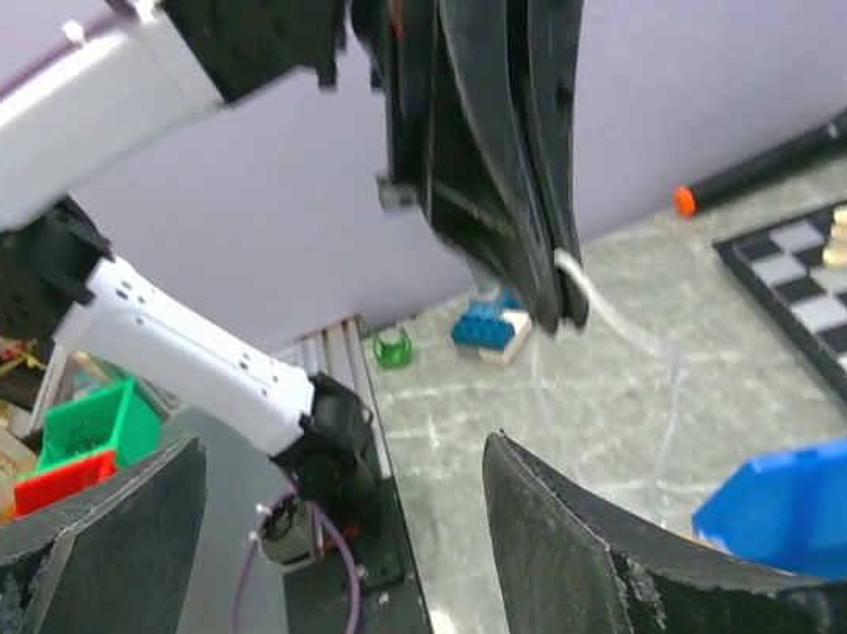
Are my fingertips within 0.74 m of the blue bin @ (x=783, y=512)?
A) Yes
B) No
A
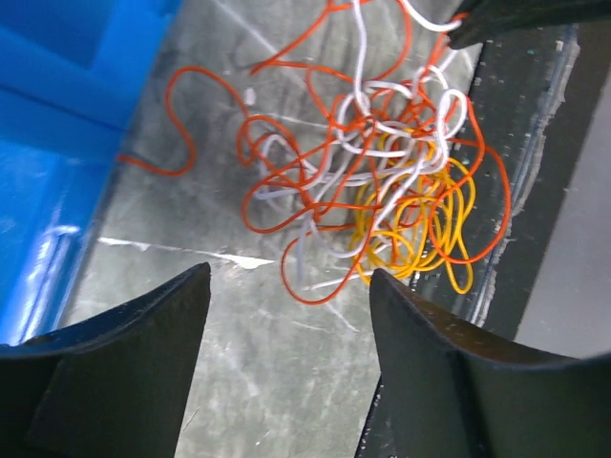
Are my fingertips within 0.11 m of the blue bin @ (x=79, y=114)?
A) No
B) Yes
B
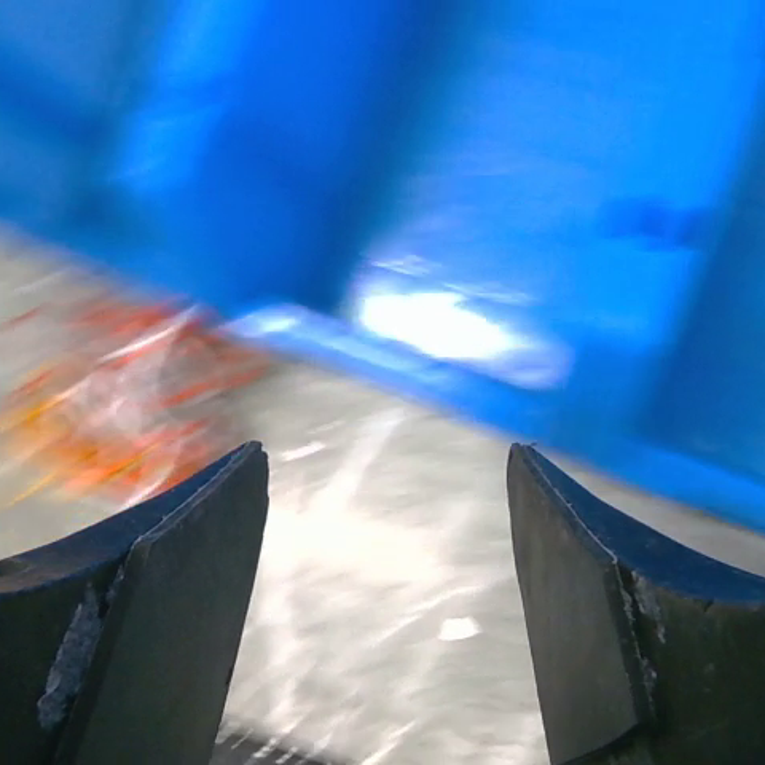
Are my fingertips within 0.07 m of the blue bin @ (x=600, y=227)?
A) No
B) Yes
A
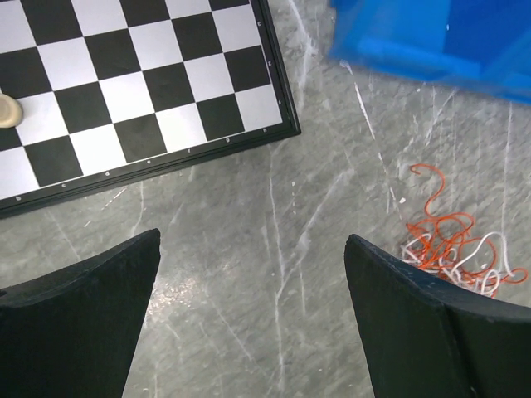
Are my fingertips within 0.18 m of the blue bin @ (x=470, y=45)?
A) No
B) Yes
A
